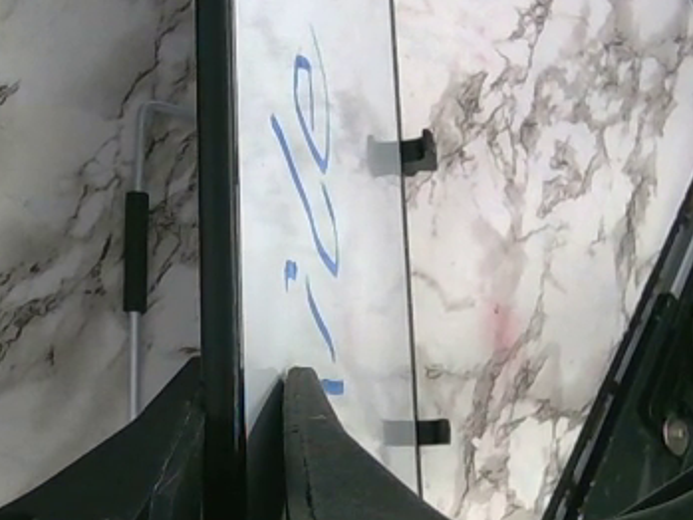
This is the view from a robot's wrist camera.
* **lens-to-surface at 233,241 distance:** 4.6 inches.
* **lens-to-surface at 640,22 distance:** 26.0 inches.
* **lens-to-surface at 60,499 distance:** 3.1 inches.
